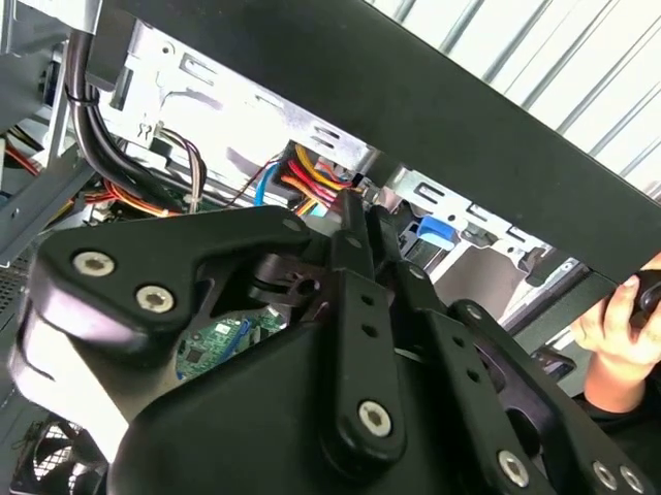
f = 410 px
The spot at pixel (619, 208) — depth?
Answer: In this image, the depth of the spot at pixel (619, 208) is roughly 15.7 cm.
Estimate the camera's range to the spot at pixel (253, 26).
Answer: Relative to the camera, the spot at pixel (253, 26) sits at a depth of 11.8 cm.
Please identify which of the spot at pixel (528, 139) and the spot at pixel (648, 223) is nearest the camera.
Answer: For the spot at pixel (528, 139) versus the spot at pixel (648, 223), closer to the camera is the spot at pixel (528, 139).
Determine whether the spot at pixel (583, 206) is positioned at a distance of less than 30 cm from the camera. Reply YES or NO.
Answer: YES
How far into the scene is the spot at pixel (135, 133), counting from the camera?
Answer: The camera sees the spot at pixel (135, 133) at a depth of 24.6 cm.
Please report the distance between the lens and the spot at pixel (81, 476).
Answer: The spot at pixel (81, 476) has a depth from the camera of 34.2 cm.
